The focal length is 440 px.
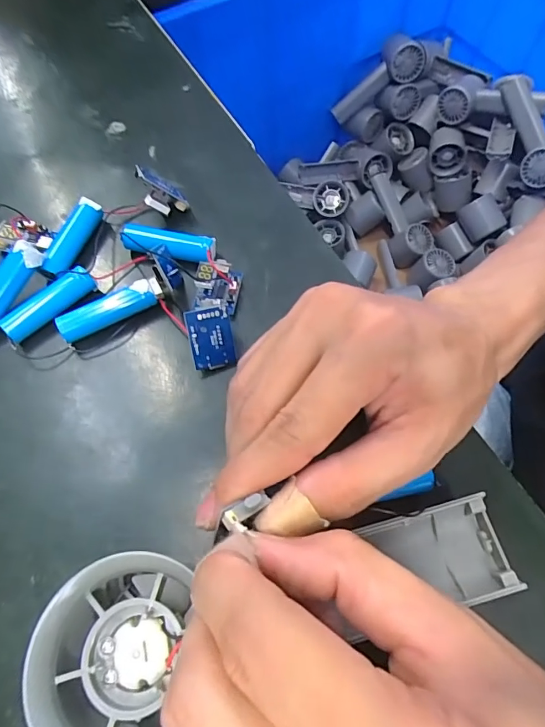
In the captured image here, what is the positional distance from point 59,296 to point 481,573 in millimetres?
229

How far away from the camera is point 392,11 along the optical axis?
656mm

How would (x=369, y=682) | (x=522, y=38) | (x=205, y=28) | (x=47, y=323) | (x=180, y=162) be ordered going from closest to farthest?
(x=369, y=682), (x=47, y=323), (x=180, y=162), (x=205, y=28), (x=522, y=38)

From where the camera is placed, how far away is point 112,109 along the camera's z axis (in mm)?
302

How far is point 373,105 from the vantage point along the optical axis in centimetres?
73.2

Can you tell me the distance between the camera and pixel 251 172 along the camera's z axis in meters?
0.279

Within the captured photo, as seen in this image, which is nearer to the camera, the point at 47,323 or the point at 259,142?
the point at 47,323

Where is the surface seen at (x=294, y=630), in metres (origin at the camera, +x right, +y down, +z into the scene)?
(0.004, 0.054, 0.090)

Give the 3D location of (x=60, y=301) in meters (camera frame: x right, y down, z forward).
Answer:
(-0.111, -0.033, 0.232)

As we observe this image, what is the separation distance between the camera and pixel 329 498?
139mm

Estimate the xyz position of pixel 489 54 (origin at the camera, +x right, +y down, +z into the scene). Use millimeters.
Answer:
(327, -466, 670)

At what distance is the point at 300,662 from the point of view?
0.276 ft

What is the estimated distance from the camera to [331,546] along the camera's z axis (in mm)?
122

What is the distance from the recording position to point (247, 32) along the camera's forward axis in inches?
22.94

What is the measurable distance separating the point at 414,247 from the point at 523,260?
1.709ft

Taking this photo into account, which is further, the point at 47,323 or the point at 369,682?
the point at 47,323

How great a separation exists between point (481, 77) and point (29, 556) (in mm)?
824

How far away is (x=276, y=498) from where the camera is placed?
0.141 meters

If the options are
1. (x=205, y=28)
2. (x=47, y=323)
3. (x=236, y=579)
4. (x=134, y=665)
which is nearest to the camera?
(x=236, y=579)

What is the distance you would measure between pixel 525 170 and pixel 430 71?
242 mm

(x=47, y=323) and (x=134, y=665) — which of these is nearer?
(x=134, y=665)

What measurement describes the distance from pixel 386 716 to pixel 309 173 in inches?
29.36
